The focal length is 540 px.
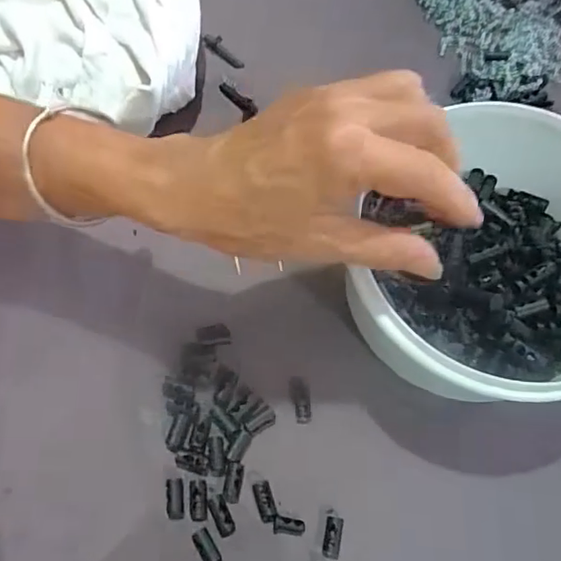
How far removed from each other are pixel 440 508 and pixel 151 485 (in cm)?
16.1

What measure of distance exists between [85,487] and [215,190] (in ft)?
0.586

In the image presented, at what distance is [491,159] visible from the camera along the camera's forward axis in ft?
1.117

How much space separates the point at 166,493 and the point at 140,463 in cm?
2.2

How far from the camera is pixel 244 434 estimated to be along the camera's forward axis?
0.969ft

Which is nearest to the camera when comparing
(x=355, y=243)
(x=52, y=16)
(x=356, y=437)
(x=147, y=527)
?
(x=355, y=243)

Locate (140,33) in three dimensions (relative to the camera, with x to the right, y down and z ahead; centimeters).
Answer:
(-8.7, -15.2, 34.7)

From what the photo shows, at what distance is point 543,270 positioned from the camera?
303 millimetres

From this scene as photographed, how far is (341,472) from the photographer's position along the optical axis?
300mm

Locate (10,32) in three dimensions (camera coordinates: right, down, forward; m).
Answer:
(-0.178, -0.161, 0.367)

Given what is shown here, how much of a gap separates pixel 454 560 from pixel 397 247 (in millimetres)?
176

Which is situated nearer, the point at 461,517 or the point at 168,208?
the point at 168,208

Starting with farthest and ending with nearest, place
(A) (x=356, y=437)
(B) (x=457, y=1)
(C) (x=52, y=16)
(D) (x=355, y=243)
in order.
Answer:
(B) (x=457, y=1), (C) (x=52, y=16), (A) (x=356, y=437), (D) (x=355, y=243)

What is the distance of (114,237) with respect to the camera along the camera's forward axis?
34.9cm

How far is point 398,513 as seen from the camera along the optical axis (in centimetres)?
29.1

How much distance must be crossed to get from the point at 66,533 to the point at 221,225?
18.5cm

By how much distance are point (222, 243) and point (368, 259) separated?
6.4 cm

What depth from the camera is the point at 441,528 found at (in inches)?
11.29

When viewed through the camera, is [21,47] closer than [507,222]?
No

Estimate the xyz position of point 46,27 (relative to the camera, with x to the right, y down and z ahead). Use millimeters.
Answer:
(-151, -161, 359)

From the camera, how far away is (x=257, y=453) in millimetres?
301

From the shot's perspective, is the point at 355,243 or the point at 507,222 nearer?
the point at 355,243

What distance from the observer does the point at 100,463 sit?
28.6 centimetres
